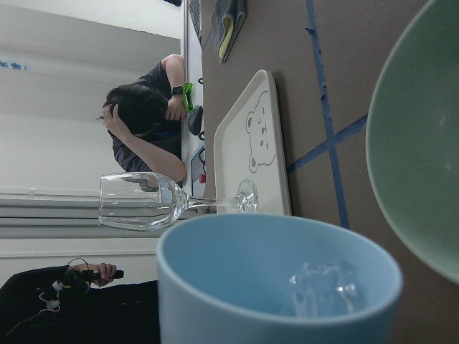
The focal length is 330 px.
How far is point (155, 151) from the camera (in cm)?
129.1
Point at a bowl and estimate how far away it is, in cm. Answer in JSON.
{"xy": [413, 115], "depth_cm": 18.4}
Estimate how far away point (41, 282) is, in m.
1.181
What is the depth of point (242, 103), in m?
0.505
